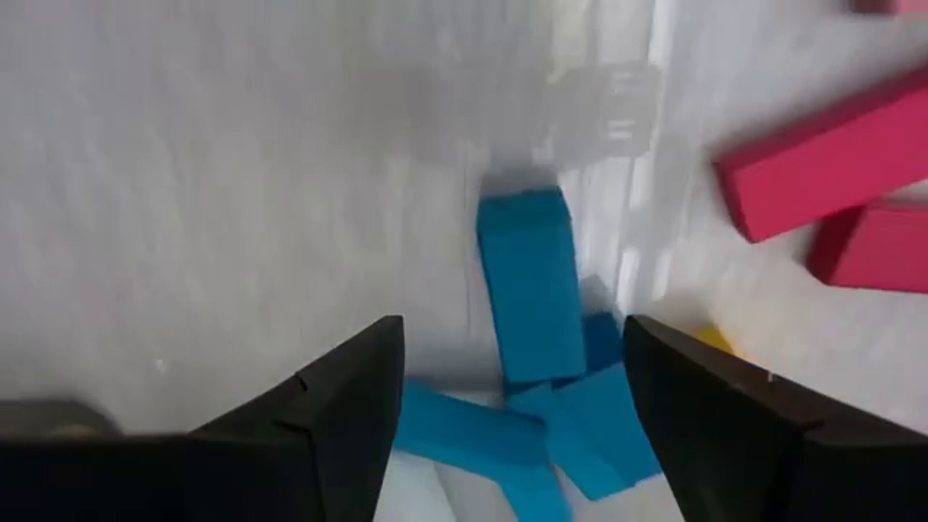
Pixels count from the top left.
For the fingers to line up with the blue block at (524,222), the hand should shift 0.3 inches to the right.
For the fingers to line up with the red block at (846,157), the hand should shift 4.2 inches to the right.
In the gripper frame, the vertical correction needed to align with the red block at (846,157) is 1.4 inches up.
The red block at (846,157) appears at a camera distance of 5.6 inches.
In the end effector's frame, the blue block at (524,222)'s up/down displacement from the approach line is 0.6 inches up.
